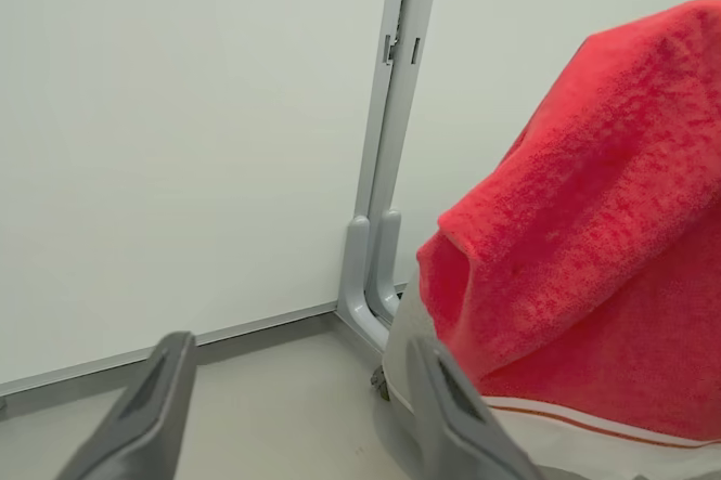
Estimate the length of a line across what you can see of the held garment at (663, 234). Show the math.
True size: about 18.9 cm
Opposite edges: (636, 442), (695, 1)
Apparent size = sqrt((695 - 636)^2 + (442 - 1)^2) = 445 px
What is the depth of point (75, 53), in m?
0.537
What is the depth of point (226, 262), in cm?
77.0
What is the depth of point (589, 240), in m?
0.211
